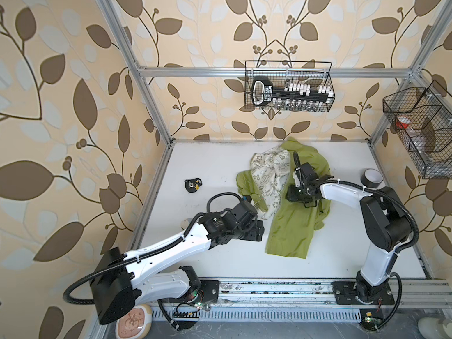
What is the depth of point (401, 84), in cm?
98.4
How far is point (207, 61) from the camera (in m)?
0.918
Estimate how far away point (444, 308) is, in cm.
73.3
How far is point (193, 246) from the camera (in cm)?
49.3
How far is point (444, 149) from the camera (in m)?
0.750
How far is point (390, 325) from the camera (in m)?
0.696
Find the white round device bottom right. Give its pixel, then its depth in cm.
(432, 328), 63.8 cm
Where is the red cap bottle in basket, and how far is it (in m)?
(404, 122), 0.822 m
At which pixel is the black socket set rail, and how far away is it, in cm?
(289, 96), 86.0 cm
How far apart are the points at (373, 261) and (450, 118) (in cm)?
55.3
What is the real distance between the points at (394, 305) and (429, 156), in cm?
51.1
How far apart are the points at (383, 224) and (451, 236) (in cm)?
50.8
